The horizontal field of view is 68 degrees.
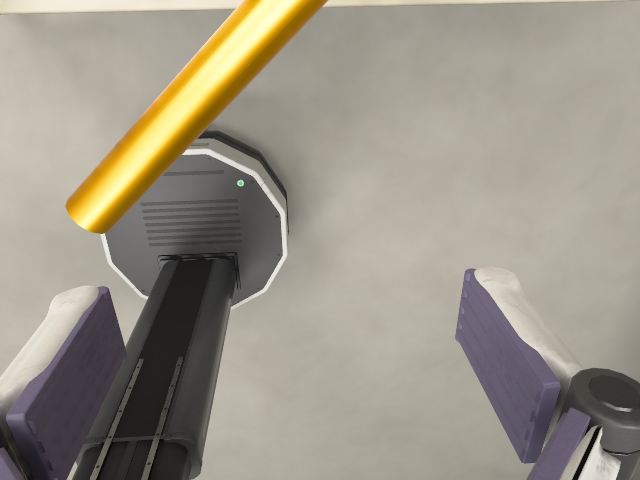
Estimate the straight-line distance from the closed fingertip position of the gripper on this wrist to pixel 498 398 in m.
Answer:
0.058

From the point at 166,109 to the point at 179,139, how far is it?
0.020 m

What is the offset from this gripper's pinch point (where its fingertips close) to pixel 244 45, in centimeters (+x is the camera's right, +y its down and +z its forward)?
(-3.8, -13.8, 15.0)

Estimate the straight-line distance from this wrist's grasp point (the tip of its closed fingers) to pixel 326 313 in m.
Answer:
1.769

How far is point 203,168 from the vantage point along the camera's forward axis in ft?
4.312

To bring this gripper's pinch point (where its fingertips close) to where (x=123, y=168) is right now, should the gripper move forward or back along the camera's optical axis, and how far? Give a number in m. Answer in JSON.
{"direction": "forward", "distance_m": 0.182}

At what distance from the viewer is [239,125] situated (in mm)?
1517

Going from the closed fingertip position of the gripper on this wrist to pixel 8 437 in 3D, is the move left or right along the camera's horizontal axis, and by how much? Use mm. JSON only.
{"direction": "left", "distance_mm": 54}

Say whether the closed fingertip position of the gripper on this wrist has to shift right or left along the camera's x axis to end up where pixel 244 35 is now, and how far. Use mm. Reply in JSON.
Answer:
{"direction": "left", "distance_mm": 37}

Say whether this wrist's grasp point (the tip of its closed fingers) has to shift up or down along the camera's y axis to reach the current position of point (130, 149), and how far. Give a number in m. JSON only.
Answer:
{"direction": "up", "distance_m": 0.080}

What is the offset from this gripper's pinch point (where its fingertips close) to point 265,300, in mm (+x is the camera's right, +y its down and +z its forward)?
(-204, 216, 1702)

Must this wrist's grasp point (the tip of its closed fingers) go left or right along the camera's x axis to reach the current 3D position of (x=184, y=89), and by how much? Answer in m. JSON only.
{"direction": "left", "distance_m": 0.077}

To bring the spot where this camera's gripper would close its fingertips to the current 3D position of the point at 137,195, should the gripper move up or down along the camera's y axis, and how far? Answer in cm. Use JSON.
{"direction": "up", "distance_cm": 5.2}

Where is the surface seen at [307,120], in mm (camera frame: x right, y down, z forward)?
(-40, -386, 1522)

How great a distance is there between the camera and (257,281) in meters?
1.494

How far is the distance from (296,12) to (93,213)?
0.630 feet

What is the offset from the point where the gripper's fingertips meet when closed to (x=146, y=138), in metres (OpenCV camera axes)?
(-0.106, -0.087, 0.174)

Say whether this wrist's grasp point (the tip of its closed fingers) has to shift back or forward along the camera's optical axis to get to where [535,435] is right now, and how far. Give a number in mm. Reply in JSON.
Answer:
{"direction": "back", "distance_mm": 36}

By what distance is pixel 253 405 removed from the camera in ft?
6.867
